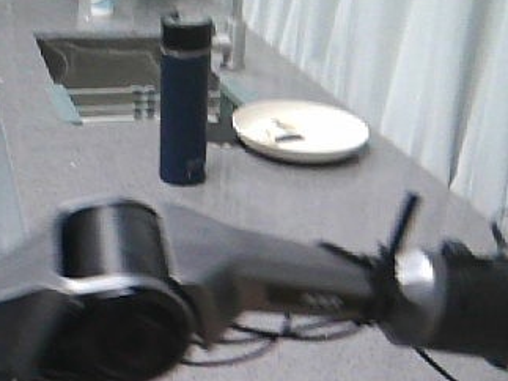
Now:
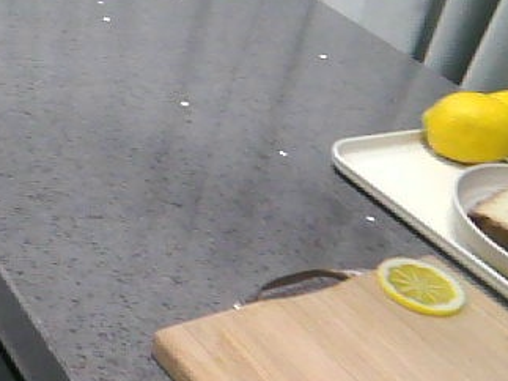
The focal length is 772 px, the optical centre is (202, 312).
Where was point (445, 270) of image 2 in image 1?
out of view
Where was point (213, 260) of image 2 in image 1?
out of view
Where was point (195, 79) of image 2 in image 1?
out of view
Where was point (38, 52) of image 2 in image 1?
out of view
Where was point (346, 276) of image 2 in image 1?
out of view
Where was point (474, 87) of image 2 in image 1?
out of view
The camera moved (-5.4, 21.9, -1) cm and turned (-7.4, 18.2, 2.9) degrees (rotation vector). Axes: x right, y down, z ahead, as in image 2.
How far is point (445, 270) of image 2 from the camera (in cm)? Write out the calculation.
Match in image 1: out of view, so can't triangulate
Depth ≈ 53.3 cm
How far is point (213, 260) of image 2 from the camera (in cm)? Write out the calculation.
Match in image 1: out of view, so can't triangulate
Depth ≈ 51.4 cm
